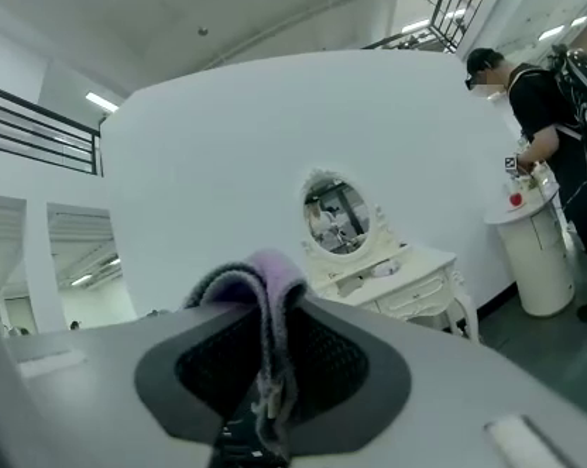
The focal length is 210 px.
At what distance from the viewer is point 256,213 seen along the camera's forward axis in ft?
5.41

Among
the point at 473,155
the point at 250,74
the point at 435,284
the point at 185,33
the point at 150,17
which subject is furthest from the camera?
the point at 185,33

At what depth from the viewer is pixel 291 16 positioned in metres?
3.25

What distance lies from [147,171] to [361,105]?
7.076 feet

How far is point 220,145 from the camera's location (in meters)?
1.69

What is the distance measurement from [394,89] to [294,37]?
13.174 ft

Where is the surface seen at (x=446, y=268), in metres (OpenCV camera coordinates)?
(0.800, 0.206, 1.014)

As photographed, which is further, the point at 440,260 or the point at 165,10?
the point at 165,10

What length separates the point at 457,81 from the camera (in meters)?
1.31

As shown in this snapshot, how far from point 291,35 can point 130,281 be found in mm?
5566

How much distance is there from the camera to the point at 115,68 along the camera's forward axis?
256.4 centimetres

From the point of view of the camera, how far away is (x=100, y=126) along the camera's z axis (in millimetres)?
2059

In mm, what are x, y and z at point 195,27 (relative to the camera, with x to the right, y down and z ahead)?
(-1920, -3972, 2725)

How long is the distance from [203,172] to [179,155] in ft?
1.17

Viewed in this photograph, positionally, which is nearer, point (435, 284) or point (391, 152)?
point (435, 284)

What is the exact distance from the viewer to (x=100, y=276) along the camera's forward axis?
425.9 cm

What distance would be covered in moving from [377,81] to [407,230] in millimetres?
1241

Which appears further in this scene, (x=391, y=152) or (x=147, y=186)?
(x=147, y=186)

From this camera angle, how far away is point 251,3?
2.67 metres

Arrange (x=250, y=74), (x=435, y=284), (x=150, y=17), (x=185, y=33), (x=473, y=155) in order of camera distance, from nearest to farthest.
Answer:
1. (x=435, y=284)
2. (x=473, y=155)
3. (x=250, y=74)
4. (x=150, y=17)
5. (x=185, y=33)

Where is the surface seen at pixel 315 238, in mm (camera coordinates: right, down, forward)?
(163, 39, 1603)

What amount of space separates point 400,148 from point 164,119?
2293 millimetres

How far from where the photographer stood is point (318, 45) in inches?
145.90
